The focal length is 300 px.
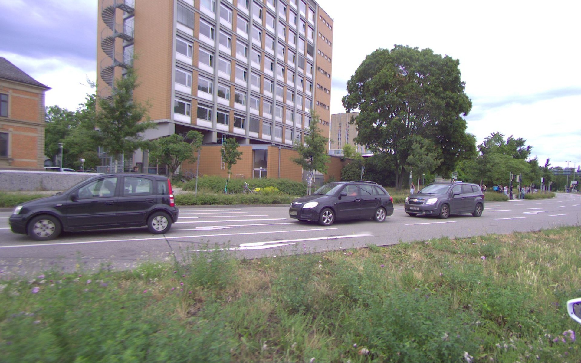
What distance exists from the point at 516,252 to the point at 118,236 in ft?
26.8

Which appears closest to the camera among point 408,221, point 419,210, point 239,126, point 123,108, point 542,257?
point 542,257

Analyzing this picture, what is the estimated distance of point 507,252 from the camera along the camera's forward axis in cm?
558

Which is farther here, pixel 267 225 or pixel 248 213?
pixel 248 213

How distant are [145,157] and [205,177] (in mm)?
15759

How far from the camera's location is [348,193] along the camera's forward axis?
1048cm

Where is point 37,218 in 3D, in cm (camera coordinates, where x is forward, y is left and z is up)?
(640, 549, -72)

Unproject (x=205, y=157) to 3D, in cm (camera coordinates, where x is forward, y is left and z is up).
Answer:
(3765, 1108, 323)

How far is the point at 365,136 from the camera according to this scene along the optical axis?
4558cm

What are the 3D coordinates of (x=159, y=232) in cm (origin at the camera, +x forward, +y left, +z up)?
(741, 330, -116)

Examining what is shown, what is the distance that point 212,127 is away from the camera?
41.4 m

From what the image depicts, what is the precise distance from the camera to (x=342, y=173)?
4643cm

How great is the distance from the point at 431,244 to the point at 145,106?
1535 cm

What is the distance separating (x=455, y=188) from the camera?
44.4ft

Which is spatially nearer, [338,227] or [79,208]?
[79,208]

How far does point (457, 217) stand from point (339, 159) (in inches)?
1365

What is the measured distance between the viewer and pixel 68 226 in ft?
22.1

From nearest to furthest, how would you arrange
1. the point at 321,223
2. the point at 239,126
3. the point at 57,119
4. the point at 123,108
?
the point at 321,223 < the point at 123,108 < the point at 239,126 < the point at 57,119

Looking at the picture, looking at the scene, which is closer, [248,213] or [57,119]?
[248,213]

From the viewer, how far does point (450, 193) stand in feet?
44.4

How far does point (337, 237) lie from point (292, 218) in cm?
385

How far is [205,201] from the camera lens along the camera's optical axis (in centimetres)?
1682

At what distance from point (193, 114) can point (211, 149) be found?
5679 millimetres
